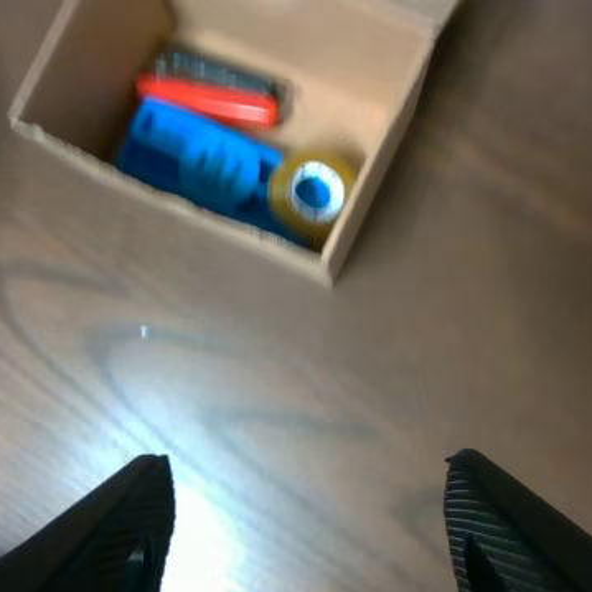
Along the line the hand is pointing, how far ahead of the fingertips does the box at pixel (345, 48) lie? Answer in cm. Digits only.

27.9

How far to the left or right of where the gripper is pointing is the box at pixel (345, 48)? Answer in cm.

2.2 right

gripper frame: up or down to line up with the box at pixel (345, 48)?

up

